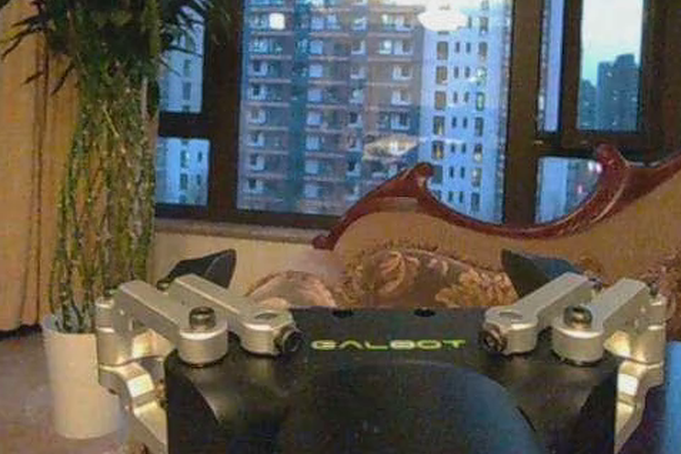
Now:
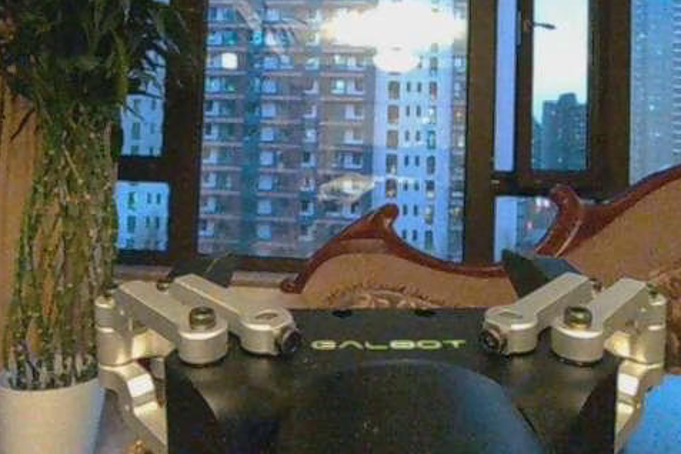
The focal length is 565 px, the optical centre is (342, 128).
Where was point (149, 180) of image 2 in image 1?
[192, 137]
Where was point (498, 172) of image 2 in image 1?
[542, 132]
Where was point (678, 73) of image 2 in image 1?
out of view
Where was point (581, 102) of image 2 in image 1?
[637, 61]
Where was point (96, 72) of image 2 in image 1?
[130, 27]
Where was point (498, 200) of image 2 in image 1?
[545, 162]
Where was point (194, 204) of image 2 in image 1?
[235, 162]
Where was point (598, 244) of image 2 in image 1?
[644, 209]
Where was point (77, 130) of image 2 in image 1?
[113, 85]
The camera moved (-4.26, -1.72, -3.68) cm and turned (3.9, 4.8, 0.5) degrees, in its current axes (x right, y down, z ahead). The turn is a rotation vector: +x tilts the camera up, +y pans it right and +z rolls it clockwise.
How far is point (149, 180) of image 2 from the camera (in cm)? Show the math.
Same point in image 1: (192, 137)
Lens distortion: small
Corrected for the turn = (192, 137) rotated by (-3.9, -4.8, -0.5) degrees = (140, 178)
Shift in x = 140 - 149 = -9 px, too small to triangulate
Depth by eye ≈ 257.9 cm
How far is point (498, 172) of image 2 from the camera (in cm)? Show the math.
Same point in image 1: (542, 132)
Lens distortion: small
Corrected for the turn = (542, 132) rotated by (-3.9, -4.8, -0.5) degrees = (491, 168)
Shift in x = 491 - 498 = -7 px, too small to triangulate
Depth by eye ≈ 250.4 cm
